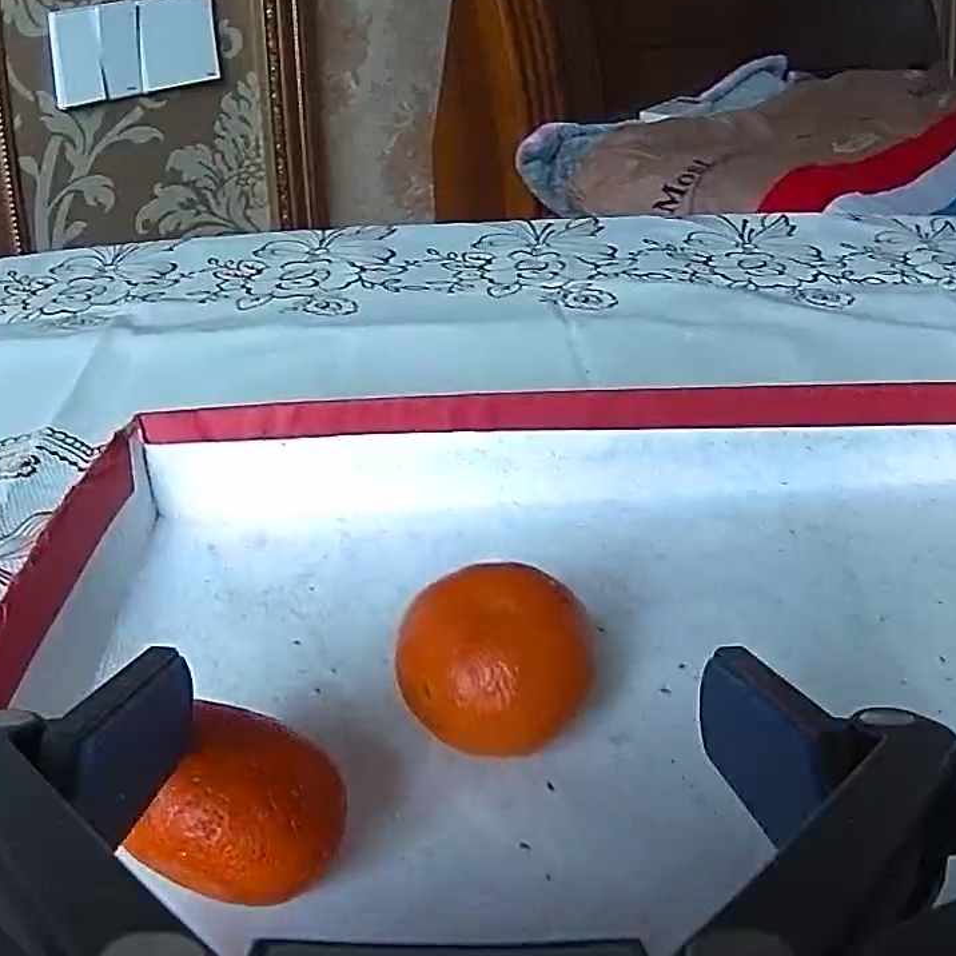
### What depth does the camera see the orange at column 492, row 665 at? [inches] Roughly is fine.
8 in

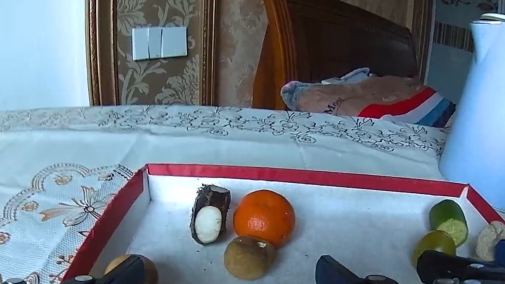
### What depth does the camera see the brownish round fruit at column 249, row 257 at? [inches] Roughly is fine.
7 in

